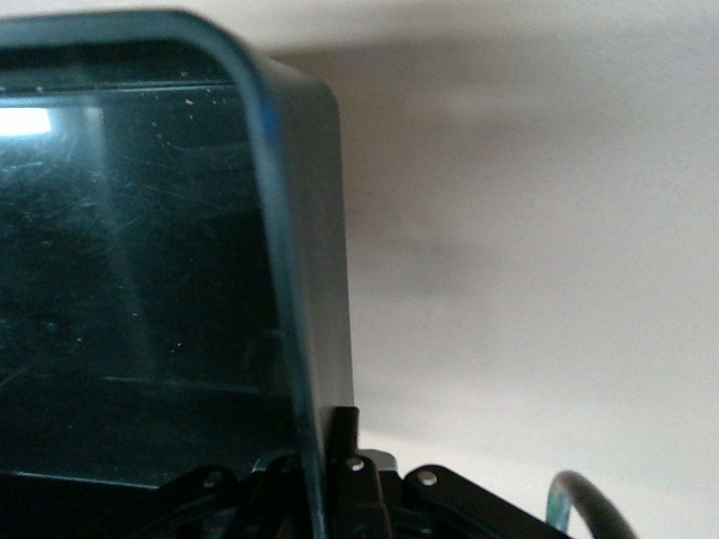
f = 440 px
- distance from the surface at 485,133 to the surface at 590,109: 4.1 cm.
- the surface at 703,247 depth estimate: 18.4 cm.
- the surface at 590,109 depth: 17.0 cm.
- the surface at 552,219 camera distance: 19.7 cm.
